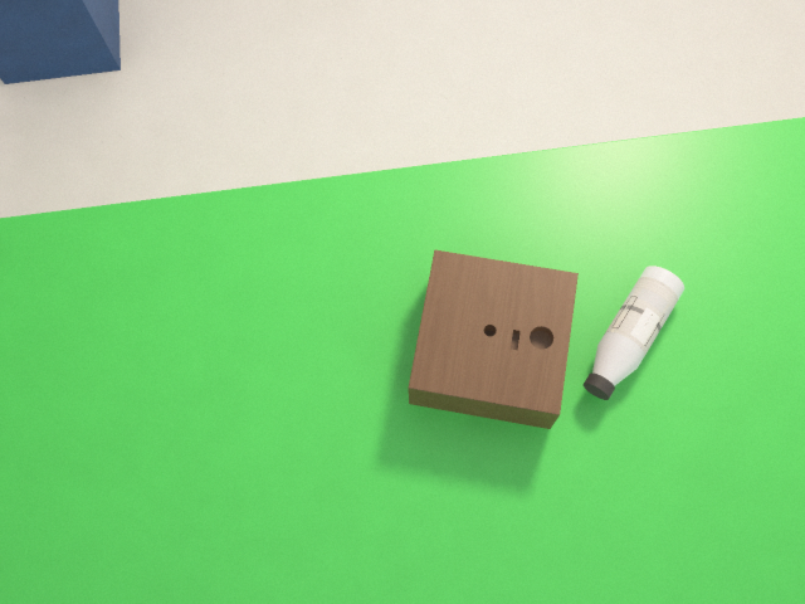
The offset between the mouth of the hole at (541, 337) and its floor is 1.5 centimetres.
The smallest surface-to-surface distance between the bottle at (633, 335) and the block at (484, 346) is 2.5 centimetres.
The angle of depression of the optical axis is 70 degrees.
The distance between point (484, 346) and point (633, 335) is 15.7 centimetres.
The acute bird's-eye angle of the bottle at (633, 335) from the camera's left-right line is 56 degrees.
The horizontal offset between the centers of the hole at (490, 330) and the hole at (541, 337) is 5.2 centimetres.
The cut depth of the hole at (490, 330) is 1.9 centimetres.
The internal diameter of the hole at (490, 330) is 1.3 centimetres.
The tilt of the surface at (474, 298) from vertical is 90 degrees.
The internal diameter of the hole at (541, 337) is 2.4 centimetres.
